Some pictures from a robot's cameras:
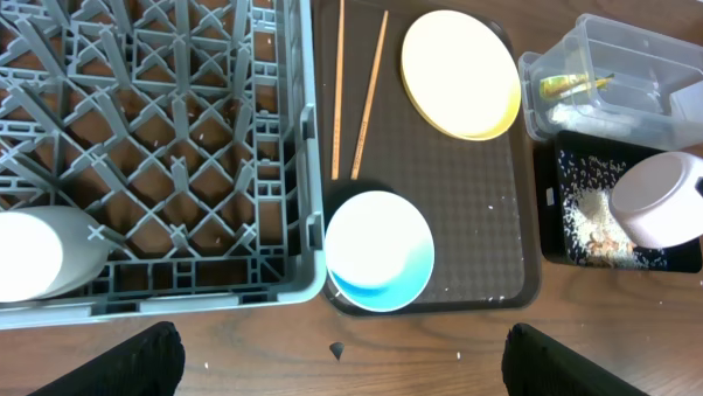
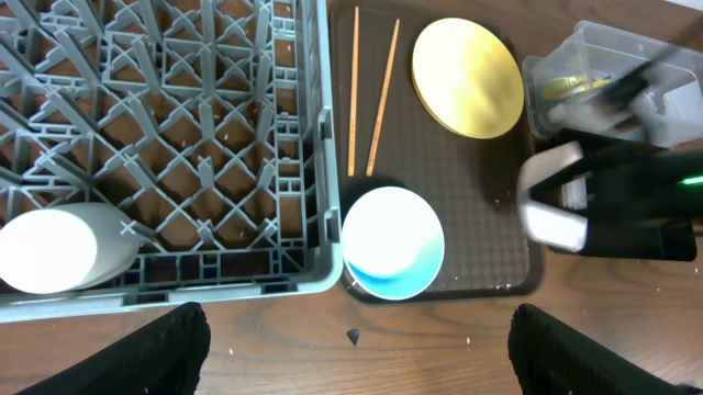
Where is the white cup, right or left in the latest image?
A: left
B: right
A

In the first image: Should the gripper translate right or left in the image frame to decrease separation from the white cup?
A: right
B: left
B

